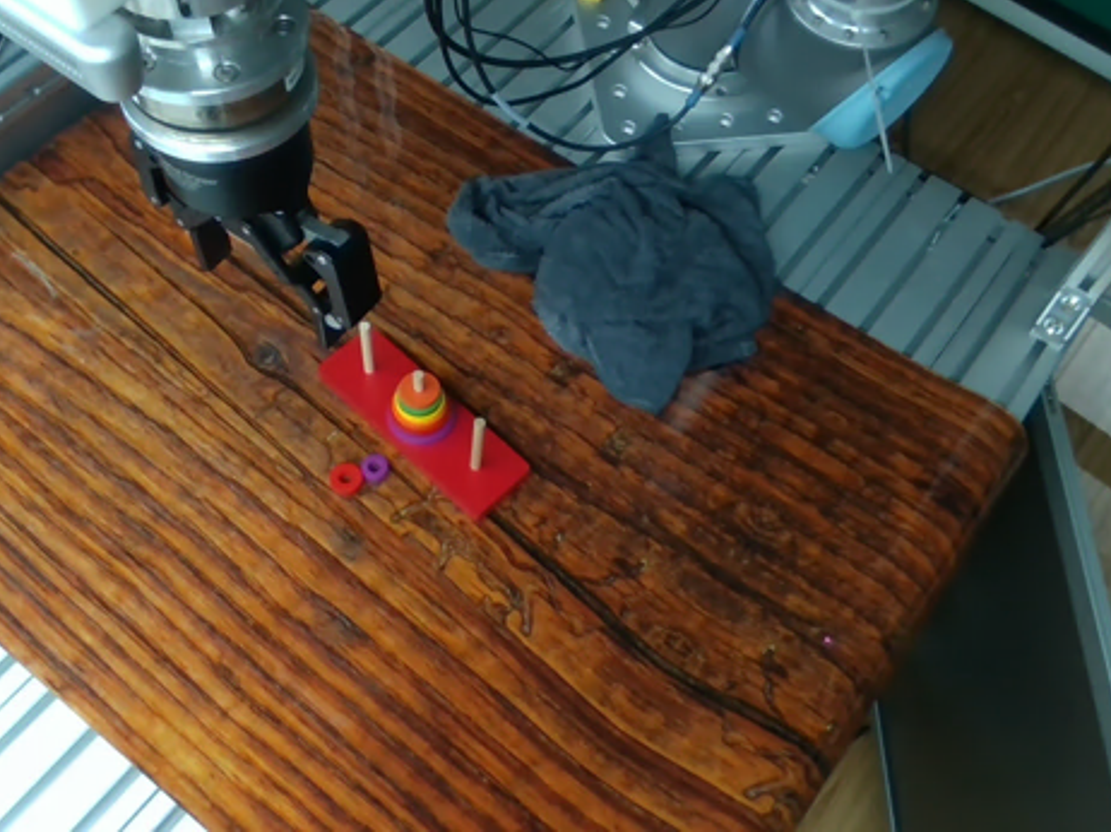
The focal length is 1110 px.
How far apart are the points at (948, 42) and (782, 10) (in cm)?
12.8
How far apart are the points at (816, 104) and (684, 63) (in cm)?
14.9
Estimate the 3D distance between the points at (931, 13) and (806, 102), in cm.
11.0
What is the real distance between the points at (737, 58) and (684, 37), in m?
0.061
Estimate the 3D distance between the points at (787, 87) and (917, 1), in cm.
12.4
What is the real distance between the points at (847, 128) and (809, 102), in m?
0.039
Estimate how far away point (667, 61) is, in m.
1.002
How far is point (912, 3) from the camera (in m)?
0.804
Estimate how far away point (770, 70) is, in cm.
90.7
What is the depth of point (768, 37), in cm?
89.4
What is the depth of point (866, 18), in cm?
81.1
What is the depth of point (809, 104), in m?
0.894
